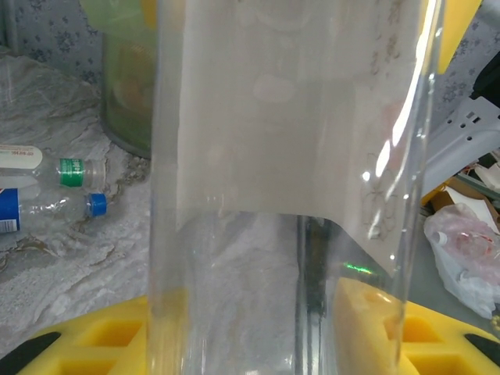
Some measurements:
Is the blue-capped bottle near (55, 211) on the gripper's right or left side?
left
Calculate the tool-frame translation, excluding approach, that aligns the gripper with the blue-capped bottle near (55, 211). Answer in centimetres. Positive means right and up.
[-25.8, -12.2]
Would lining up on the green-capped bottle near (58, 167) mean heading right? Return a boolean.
False
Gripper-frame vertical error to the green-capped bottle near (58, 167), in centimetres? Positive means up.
-7.8
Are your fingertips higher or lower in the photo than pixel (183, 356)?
Higher
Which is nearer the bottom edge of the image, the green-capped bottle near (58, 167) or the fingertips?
The fingertips
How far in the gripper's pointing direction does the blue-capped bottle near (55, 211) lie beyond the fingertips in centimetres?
26.5
